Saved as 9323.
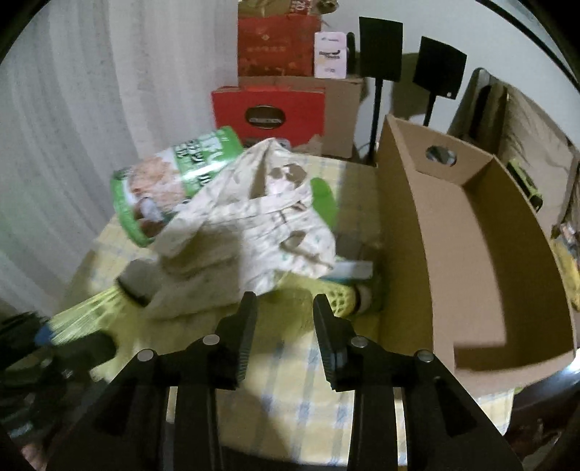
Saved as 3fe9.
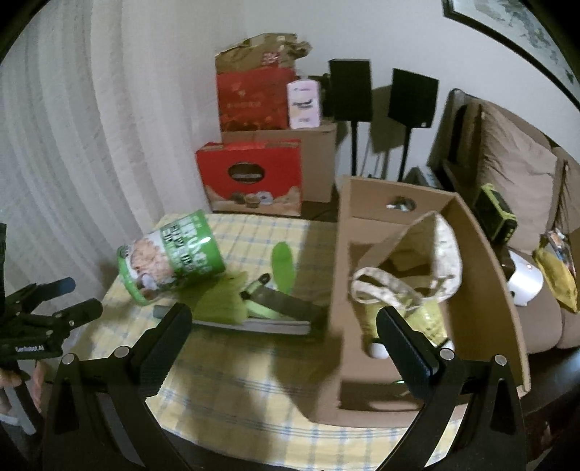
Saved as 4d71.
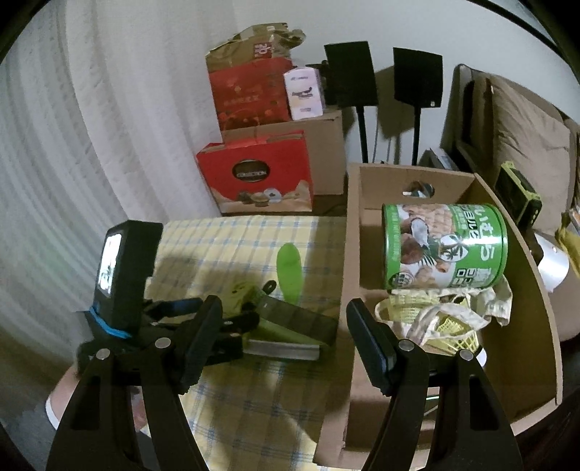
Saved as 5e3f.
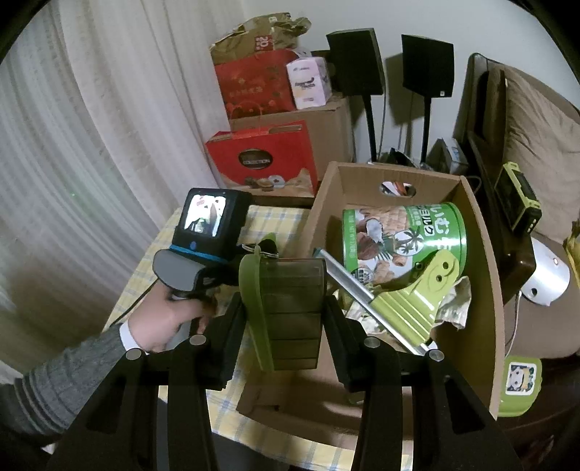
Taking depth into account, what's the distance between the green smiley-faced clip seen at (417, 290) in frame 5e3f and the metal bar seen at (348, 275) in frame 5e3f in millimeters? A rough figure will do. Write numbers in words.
seventy-five millimetres

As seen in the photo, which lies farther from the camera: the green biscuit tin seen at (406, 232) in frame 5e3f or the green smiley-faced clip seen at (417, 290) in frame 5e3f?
the green biscuit tin

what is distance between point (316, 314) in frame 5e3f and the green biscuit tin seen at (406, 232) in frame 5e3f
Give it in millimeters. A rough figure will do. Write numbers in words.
one hundred fifty-three millimetres

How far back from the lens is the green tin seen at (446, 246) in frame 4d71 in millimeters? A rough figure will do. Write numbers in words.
one hundred seventy-three millimetres

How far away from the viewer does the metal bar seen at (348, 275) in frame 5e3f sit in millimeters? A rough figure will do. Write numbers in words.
two hundred twenty-eight millimetres

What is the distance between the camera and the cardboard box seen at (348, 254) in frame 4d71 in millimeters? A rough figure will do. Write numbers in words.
one hundred ninety-four millimetres

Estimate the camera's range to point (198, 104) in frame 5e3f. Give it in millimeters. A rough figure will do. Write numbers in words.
five hundred sixty-five millimetres

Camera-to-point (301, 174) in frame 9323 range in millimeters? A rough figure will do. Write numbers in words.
one hundred seventy-six millimetres

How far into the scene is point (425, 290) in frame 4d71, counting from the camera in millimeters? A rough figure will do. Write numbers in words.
one hundred ninety-two millimetres

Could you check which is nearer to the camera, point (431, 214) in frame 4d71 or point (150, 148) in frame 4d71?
point (431, 214) in frame 4d71

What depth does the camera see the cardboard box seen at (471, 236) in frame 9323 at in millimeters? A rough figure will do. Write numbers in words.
two hundred thirty-seven millimetres

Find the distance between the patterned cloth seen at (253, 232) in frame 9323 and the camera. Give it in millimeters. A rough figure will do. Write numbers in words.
one hundred eighty-eight millimetres

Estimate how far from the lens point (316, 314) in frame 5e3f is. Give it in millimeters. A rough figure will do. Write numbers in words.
one hundred thirteen millimetres

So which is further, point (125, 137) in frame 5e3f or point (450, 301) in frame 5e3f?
point (125, 137) in frame 5e3f

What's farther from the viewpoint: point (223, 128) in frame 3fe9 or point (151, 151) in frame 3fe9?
point (223, 128) in frame 3fe9

